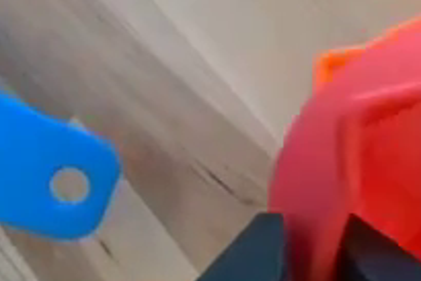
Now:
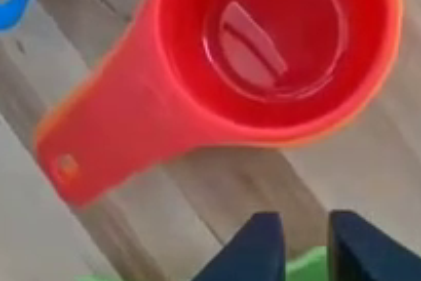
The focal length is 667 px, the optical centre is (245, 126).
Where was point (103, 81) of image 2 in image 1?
out of view
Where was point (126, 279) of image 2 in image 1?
out of view
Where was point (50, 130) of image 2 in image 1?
out of view
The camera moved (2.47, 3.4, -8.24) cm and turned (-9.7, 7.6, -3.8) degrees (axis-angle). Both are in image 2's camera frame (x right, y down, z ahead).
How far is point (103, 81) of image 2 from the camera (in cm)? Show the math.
In image 1: out of view, so can't triangulate
Depth by eye ≈ 23.3 cm
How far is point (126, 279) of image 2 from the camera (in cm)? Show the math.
In image 1: out of view, so can't triangulate
Depth by eye ≈ 28.9 cm
